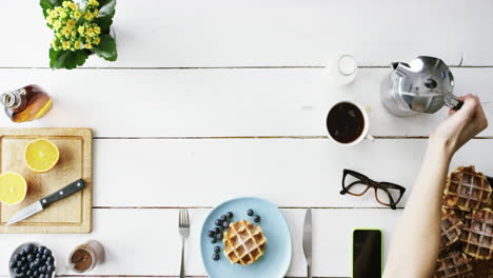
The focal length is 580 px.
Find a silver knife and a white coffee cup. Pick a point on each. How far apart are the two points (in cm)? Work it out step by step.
Silver knife: at (46, 201), depth ≈ 127.3 cm
White coffee cup: at (365, 126), depth ≈ 122.6 cm
Gap across the image ≈ 71.1 cm
Depth gap = 127.3 - 122.6 = 4.7 cm
Total distance = sqrt(gap across the image^2 + depth gap^2) = sqrt(71.1^2 + 4.7^2) = 71.3 cm
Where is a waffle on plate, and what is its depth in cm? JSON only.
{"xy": [243, 242], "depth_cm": 123.7}
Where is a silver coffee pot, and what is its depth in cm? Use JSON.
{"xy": [418, 87], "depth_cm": 115.5}
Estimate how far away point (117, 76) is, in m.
1.291
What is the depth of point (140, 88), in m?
1.292
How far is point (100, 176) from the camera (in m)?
1.293
